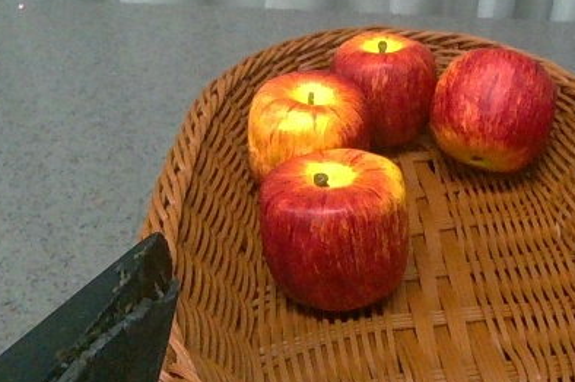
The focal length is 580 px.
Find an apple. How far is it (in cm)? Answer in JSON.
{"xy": [332, 204], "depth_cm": 23.6}
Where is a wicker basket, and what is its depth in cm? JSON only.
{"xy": [517, 344], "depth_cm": 25.2}
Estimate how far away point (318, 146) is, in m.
0.292
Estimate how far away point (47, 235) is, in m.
0.322
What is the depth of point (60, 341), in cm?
7.1
